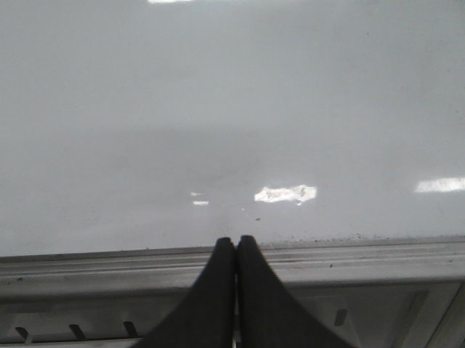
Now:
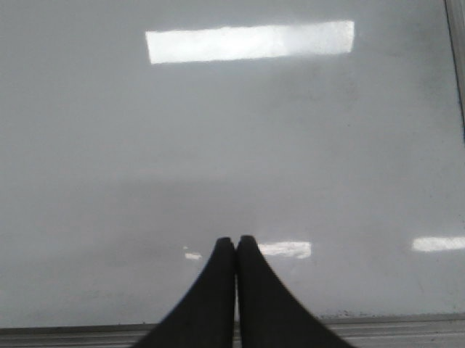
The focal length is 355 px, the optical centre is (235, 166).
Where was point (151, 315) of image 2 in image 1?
[154, 241]
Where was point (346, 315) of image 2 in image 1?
[358, 238]
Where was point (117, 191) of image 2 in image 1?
[110, 114]
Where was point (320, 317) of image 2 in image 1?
[330, 240]
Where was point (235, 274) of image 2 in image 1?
on the gripper
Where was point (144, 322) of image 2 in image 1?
[147, 247]
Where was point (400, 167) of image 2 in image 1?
[424, 81]
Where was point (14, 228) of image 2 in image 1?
[3, 155]
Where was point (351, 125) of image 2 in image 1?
[370, 33]
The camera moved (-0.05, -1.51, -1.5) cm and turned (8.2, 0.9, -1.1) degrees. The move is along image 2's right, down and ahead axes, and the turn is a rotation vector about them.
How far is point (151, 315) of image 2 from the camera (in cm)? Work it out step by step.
Same point in image 1: (154, 241)
Lens distortion: small
Corrected for the turn = (154, 241) rotated by (-8.2, -0.9, 1.1) degrees = (143, 295)
Disparity in y = 295 - 315 = -20 px
Pixels from centre = 295 - 166 = 129 px
Depth = (focal length * move down - pixels from centre * move ahead) / disparity = (355 * (-1.51) - 129 * (-1.5)) / (-20) = (-536.05 - (-193.5)) / (-20) = -342.55 / (-20) = 17.1 cm
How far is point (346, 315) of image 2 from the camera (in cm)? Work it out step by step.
Same point in image 1: (358, 238)
Lens distortion: small
Corrected for the turn = (358, 238) rotated by (-8.2, -0.9, 1.1) degrees = (355, 295)
Disparity in y = 295 - 315 = -20 px
Pixels from centre = 295 - 166 = 129 px
Depth = (focal length * move down - pixels from centre * move ahead) / disparity = (355 * (-1.51) - 129 * (-1.5)) / (-20) = (-536.05 - (-193.5)) / (-20) = -342.55 / (-20) = 17.1 cm
